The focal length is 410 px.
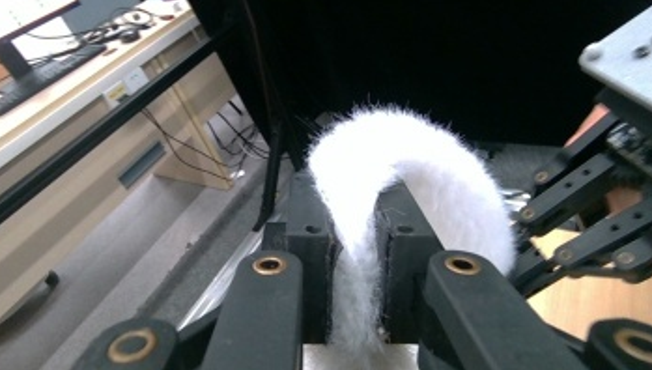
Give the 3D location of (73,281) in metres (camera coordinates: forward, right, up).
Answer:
(1.625, -1.056, -0.403)

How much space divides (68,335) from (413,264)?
5.677 ft

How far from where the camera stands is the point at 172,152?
146.6 centimetres

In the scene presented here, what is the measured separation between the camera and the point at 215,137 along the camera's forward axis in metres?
2.082

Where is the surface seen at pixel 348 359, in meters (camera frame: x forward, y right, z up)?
(0.088, 0.005, -0.038)

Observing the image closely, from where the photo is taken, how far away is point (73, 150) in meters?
0.921

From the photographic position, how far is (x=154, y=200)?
1885 millimetres

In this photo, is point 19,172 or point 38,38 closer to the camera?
point 19,172

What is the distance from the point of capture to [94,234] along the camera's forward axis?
1.821 metres

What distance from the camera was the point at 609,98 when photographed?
19.6 cm

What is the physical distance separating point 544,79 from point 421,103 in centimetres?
40.8

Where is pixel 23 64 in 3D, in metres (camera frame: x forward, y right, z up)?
(1.410, -1.124, 0.448)

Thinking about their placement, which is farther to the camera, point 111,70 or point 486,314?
point 111,70

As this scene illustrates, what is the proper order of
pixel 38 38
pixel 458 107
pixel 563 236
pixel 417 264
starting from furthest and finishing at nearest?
pixel 38 38 → pixel 458 107 → pixel 563 236 → pixel 417 264

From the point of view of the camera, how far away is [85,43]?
4.875 ft

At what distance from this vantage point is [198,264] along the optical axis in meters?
1.515

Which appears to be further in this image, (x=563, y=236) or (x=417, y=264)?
(x=563, y=236)

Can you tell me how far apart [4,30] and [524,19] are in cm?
166.6

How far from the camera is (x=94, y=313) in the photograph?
1.463 m

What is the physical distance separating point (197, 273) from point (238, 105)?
101.9 cm

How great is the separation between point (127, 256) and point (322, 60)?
1.132m

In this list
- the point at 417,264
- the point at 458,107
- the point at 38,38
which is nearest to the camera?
the point at 417,264

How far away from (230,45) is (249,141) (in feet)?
2.301
